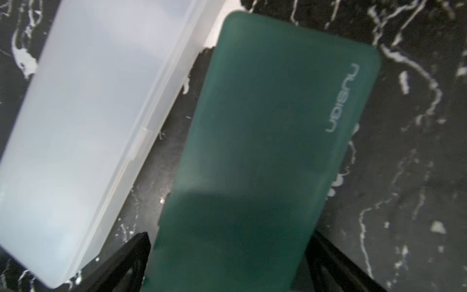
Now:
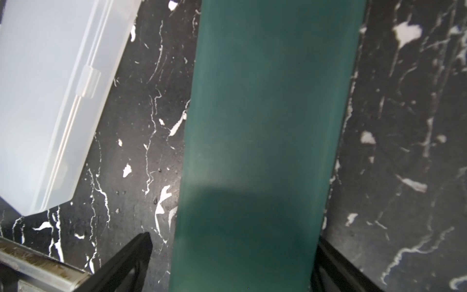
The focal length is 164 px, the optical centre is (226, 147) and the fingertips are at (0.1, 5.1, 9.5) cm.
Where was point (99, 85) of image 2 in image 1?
[147, 143]
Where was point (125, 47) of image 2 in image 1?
[176, 99]
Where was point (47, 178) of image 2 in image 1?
[82, 244]
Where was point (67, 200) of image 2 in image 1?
[93, 257]
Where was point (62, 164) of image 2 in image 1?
[98, 228]
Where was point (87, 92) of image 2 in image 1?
[137, 155]
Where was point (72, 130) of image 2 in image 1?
[114, 194]
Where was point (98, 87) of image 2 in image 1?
[146, 145]
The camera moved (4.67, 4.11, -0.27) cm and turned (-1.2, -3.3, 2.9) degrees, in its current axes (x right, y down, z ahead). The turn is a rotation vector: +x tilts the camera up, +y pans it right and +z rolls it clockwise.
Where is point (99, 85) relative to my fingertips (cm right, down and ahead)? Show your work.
Same point in image 1: (147, 143)
Lens distortion: small
Without the rotation = (147, 143) rotated by (1.2, 3.3, -2.9) degrees = (158, 143)
Shift in x = 158 − 99 = 59 px
Pixels from centre = 158 − 226 = -68 px
Depth = (focal length × move right − pixels from centre × move ahead) / shift = (164 × 4.67 − (-68) × (-0.27)) / 59 = (765.88 − 18.36) / 59 = 747.52 / 59 = 12.7 cm
Right of the camera ≈ -9.9 cm
Down from the camera ≈ -4.5 cm
Offset = (right, down, depth) − fingertips = (-9.9, -4.5, 12.7) − (0.1, 5.1, 9.5) = (-10.0, -9.6, 3.2) cm
Between the fingers? no
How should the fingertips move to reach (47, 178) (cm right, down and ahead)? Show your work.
Same point in image 1: (82, 244)
Lens distortion: small
Without the rotation = (82, 244) rotated by (1.2, 3.3, -2.9) degrees = (104, 242)
Shift in y = 242 − 178 = 64 px
Pixels from centre = 242 − 147 = 95 px
Depth = (focal length × move down − pixels from centre × move ahead) / shift = (164 × 4.11 − 95 × (-0.27)) / 64 = (674.04 − (-25.65)) / 64 = 699.69 / 64 = 10.9 cm
Right of the camera ≈ -12.0 cm
Down from the camera ≈ 1.9 cm
Offset = (right, down, depth) − fingertips = (-12.0, 1.9, 10.9) − (0.1, 5.1, 9.5) = (-12.1, -3.2, 1.4) cm
Between the fingers? no
